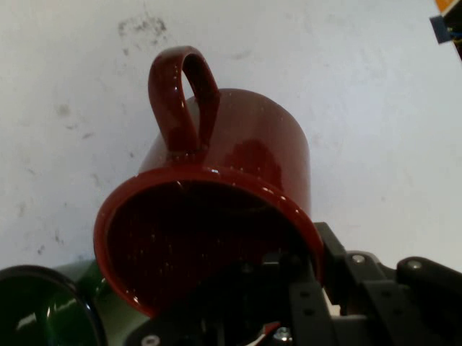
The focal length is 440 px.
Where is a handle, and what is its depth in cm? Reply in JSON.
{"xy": [182, 138], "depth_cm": 14.7}
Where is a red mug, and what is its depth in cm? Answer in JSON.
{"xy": [217, 197], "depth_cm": 23.1}
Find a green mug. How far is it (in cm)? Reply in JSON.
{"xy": [66, 305], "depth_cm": 30.0}
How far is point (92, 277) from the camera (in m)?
0.239
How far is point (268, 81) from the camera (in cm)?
28.5
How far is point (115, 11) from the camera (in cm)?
30.9
